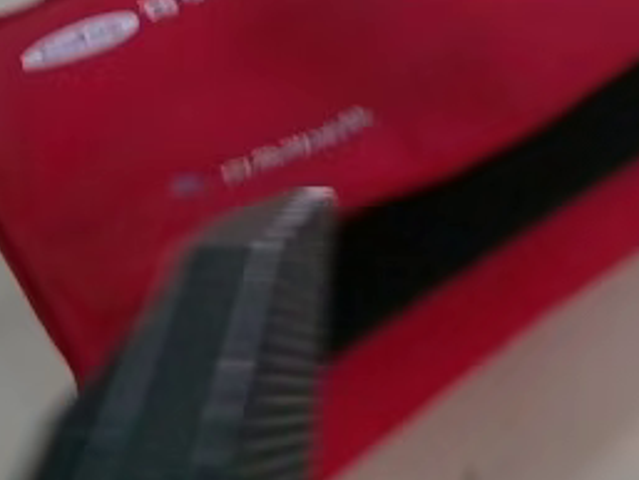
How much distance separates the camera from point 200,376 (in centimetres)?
6.7

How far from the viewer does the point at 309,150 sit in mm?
203

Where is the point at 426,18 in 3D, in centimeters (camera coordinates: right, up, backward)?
(2.4, 5.1, -21.9)

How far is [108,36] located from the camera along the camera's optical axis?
24.5 cm

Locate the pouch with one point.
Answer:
[356,46]

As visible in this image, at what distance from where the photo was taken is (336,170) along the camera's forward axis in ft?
0.645

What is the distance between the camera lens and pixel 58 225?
213mm

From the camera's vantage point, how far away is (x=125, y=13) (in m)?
0.250

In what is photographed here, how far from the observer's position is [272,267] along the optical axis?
0.251 ft

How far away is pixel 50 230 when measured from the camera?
21.3 cm

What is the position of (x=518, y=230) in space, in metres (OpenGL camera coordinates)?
(0.046, 0.003, -0.222)
